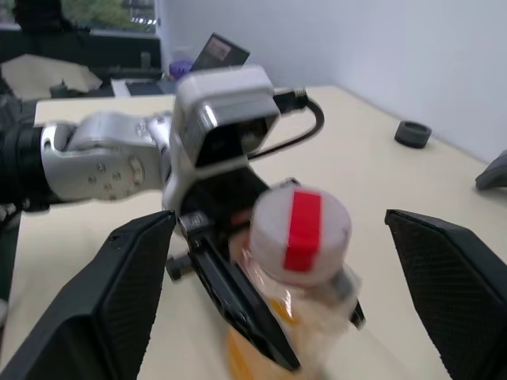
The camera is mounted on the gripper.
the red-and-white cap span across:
0.037 m
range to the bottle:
0.113 m
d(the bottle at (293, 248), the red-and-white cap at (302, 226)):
0.010 m
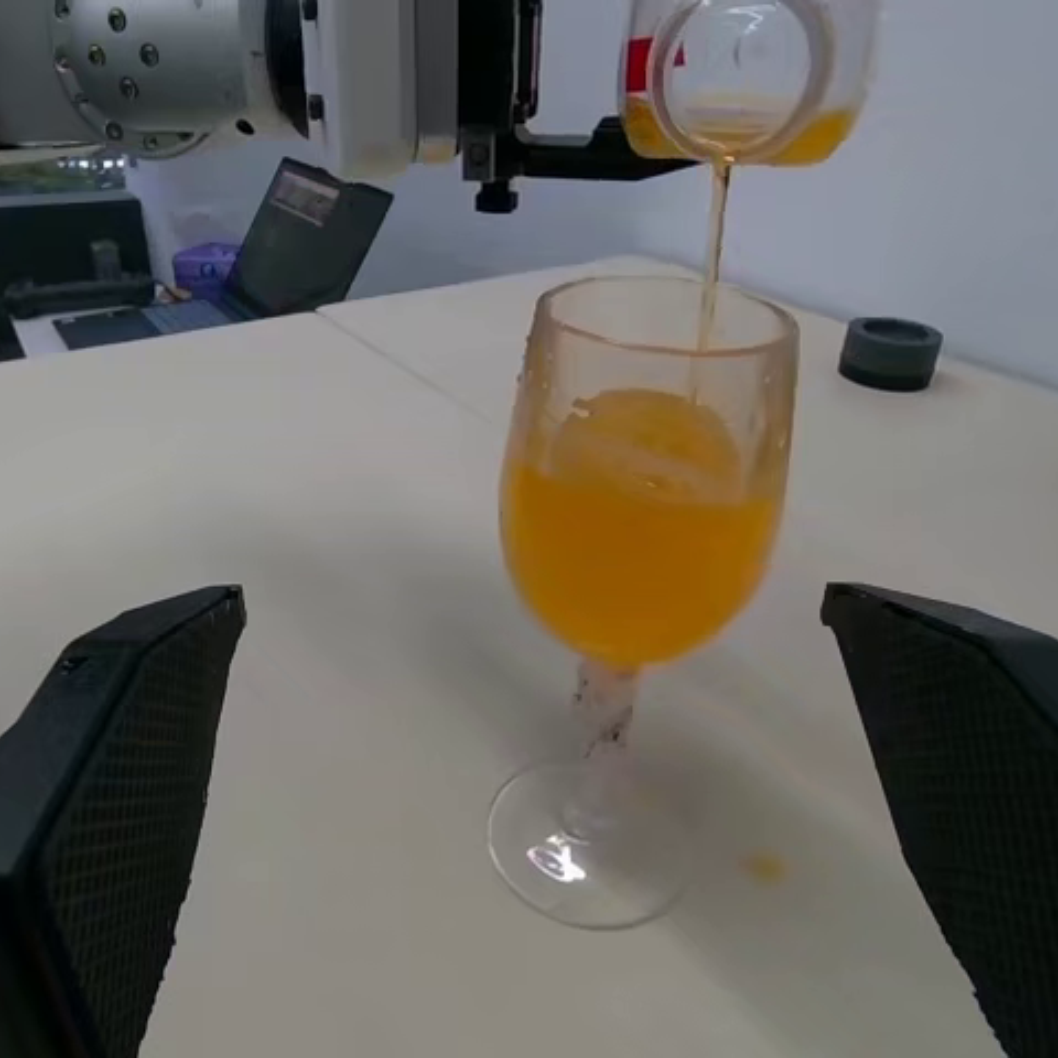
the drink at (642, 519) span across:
0.067 m
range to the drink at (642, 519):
0.195 m
